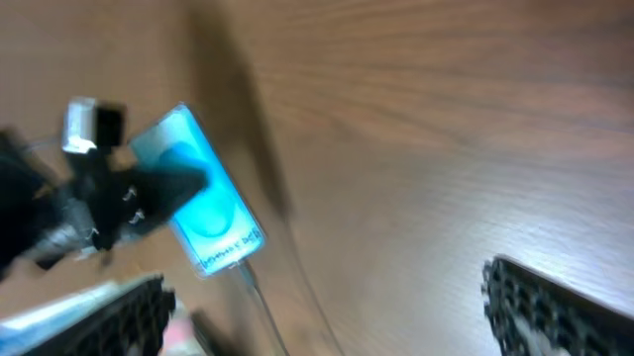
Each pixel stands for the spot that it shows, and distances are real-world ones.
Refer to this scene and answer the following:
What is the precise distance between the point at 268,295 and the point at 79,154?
233mm

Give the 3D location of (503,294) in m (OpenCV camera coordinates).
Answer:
(0.047, 0.029, 0.078)

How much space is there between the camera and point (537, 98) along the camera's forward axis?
0.465 feet

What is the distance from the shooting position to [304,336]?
32.7 centimetres

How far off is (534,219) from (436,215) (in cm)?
5.0

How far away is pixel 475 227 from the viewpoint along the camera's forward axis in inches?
6.86

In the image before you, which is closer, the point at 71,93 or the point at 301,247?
the point at 301,247

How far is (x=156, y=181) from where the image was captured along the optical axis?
0.925 ft

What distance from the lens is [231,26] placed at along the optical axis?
310 mm

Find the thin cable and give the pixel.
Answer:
(260, 301)

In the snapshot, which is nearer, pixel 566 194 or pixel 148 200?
pixel 566 194

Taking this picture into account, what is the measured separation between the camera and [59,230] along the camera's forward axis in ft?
0.92

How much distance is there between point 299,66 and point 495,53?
0.467 feet

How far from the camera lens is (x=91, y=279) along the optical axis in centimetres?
83.6

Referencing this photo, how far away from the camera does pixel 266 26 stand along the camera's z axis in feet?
0.89

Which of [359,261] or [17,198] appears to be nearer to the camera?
[359,261]

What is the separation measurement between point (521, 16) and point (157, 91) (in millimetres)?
496

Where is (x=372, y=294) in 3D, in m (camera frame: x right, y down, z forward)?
(0.045, 0.089, 0.242)
